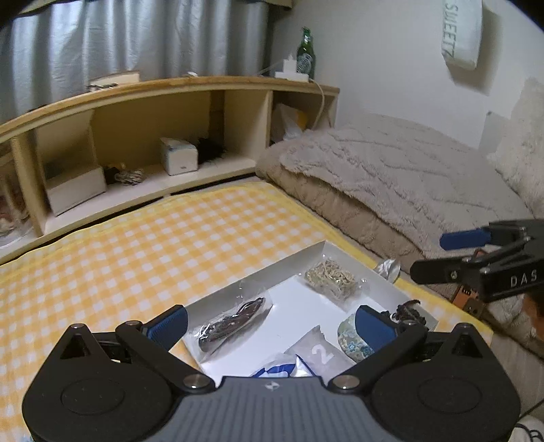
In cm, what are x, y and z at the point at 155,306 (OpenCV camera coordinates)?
(-19.0, 9.6, 37.6)

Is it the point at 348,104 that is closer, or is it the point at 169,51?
the point at 169,51

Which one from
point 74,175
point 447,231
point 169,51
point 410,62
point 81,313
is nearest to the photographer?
point 81,313

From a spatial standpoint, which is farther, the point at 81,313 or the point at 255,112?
the point at 255,112

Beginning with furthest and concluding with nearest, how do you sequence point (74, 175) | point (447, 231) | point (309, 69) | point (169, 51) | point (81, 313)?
point (309, 69) → point (169, 51) → point (74, 175) → point (447, 231) → point (81, 313)

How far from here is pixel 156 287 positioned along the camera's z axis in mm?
406

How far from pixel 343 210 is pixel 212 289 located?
35.9cm

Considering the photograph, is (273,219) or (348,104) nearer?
(273,219)

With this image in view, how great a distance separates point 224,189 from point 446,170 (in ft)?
1.892

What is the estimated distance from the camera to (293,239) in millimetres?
553

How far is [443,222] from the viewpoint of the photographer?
0.432 m

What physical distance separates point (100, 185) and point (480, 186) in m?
0.961

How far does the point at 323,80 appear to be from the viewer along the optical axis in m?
0.864

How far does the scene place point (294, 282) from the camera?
0.454 metres

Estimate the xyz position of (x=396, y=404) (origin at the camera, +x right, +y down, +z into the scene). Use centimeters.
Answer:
(3.0, 3.8, 4.7)

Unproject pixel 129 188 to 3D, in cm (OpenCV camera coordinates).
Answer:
(-39.2, -16.2, 60.6)

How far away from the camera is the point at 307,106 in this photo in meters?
0.926

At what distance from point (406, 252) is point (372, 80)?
0.653 meters

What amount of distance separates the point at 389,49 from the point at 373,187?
0.589 metres

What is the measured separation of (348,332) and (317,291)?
116 mm

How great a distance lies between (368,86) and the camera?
73.6 cm

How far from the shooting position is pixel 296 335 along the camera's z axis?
368 millimetres

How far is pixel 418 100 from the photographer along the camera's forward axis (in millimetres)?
625
